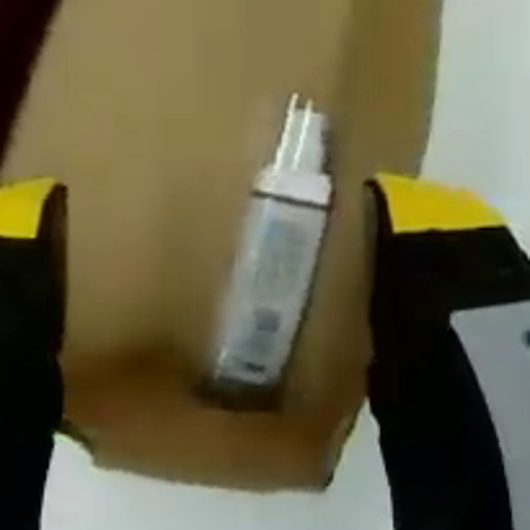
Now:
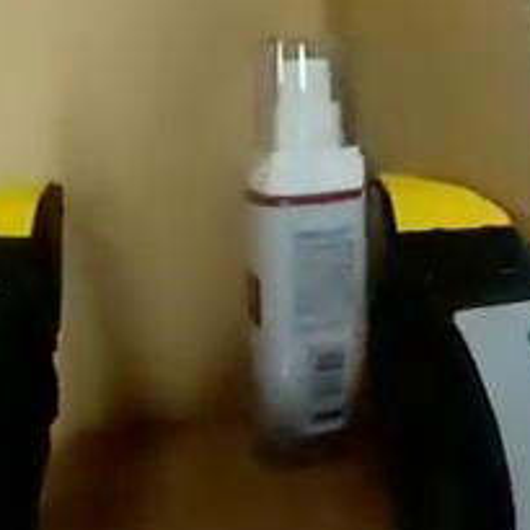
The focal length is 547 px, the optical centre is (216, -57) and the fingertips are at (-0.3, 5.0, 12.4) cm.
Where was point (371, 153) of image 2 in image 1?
[339, 187]
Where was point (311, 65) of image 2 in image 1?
[313, 116]
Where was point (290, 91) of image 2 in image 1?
[294, 129]
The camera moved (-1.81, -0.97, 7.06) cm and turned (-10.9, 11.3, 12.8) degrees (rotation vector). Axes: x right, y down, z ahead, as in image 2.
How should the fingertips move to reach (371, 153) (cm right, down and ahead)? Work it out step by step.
Match in image 1: (339, 187)
Lens distortion: too large to triangulate
Depth ≈ 13.0 cm
Right of the camera ≈ 4.0 cm
Down from the camera ≈ 5.4 cm
From the fingertips = (right, down, depth) − fingertips = (4.0, 5.4, 13.0) − (-0.3, 5.0, 12.4) = (4.3, 0.4, 0.6) cm
Between the fingers? maybe
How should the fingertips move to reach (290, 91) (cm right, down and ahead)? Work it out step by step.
Match in image 1: (294, 129)
Lens distortion: small
With the camera's turn undone = (294, 129) rotated by (10.9, -11.3, -12.8) degrees = (211, 9)
Shift in y = 9 − 91 = -82 px
Pixels from centre = 9 − (-57) = 66 px
Depth = (focal length × move down − pixels from centre × move ahead) ÷ shift = (547 × (-0.97) − 66 × 7.06) ÷ (-82) = (-530.59 − 465.96) ÷ (-82) = -996.55 ÷ (-82) = 12.2 cm
Right of the camera = (x − centre x) × depth ÷ focal length = (290 − 216) × 12.2 ÷ 547 = 1.7 cm
Down from the camera = (y − centre y) × depth ÷ focal length = (91 − (-57)) × 12.2 ÷ 547 = 3.3 cm
From the fingertips = (right, down, depth) − fingertips = (1.7, 3.3, 12.2) − (-0.3, 5.0, 12.4) = (2.0, -1.7, -0.2) cm
Between the fingers? maybe
